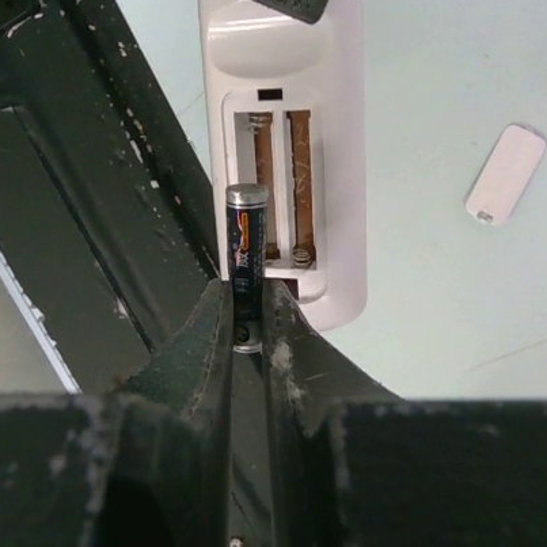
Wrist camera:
In the real world, the longest dimension of the small flat white cover at (505, 174) is about 6.3 cm.
The small flat white cover at (505, 174) measures 2.9 cm across.
Weighing the white remote control at (340, 154) against the dark battery at (247, 236) for camera distance, the nearer is the dark battery.
The range from the camera to the black rail at (11, 154) is 38.5 cm.
The distance from the camera to the small flat white cover at (505, 174) is 36.0 cm.
